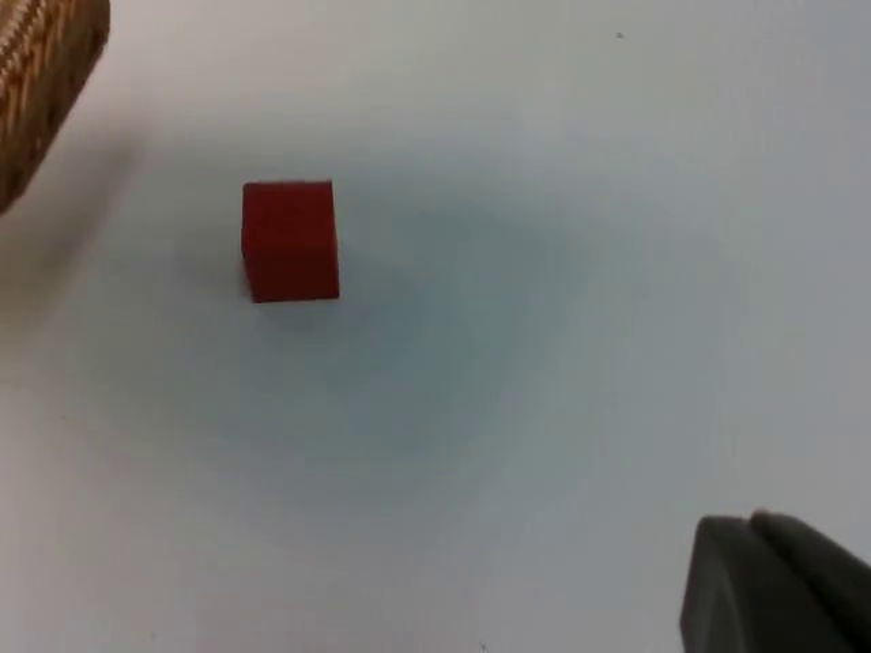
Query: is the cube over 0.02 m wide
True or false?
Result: true
